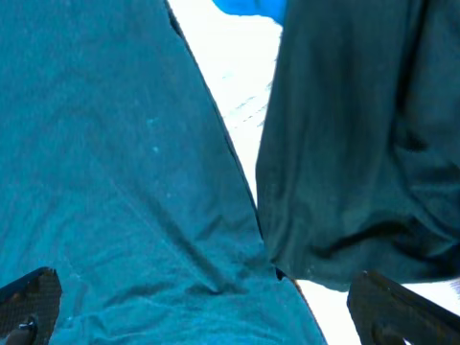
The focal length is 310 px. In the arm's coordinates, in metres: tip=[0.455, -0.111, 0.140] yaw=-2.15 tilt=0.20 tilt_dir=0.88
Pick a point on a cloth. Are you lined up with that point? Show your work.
Cloth: at (71, 175)
Where the gripper would land: (244, 141)
Offset right in the picture ≈ -0.151 m
Offset up in the picture ≈ -0.044 m
Picture right, in the arm's axes = (cos(yaw), sin(yaw)) = (cos(-2.15), sin(-2.15)) = (-0.547, -0.837)
Picture up, in the arm's axes = (-sin(yaw), cos(yaw)) = (0.837, -0.547)
Move = offset right × picture right + offset up × picture up = -0.151 × (-0.547, -0.837) + (-0.044) × (0.837, -0.547) = (0.046, 0.150) m
Target = tip + move = (0.455, -0.111) + (0.046, 0.150) = (0.501, 0.039) m
Distance to move = √(0.046² + 0.150²) = 0.157 m
Lined up (within 0.02 m)? 0.157 ≥ 0.02, so no
